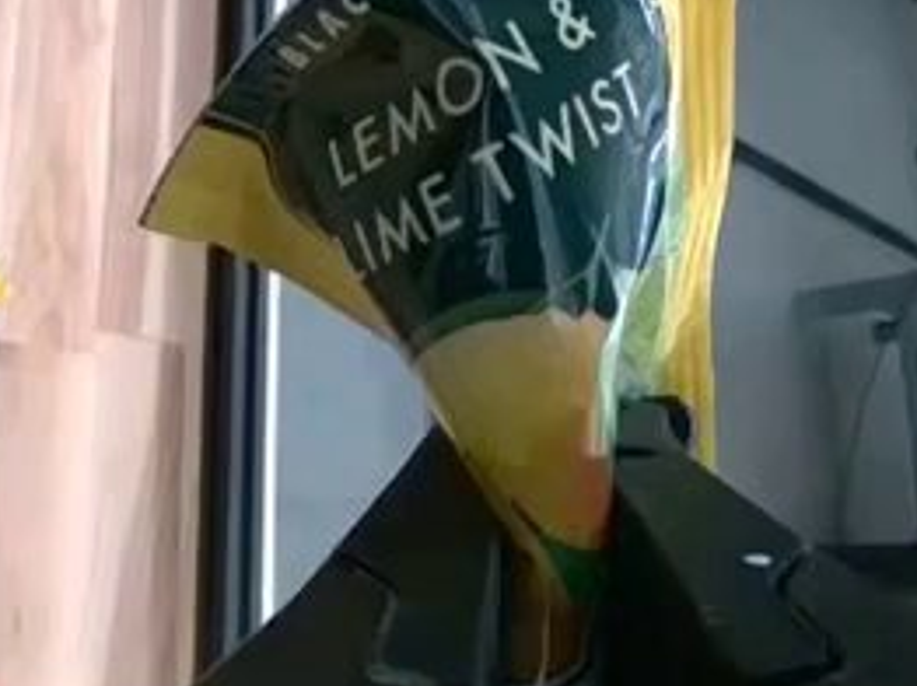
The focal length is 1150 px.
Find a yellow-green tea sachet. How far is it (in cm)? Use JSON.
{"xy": [509, 110], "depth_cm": 8.4}
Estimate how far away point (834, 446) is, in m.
3.063
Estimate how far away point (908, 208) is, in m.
3.848
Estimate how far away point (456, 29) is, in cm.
8.4
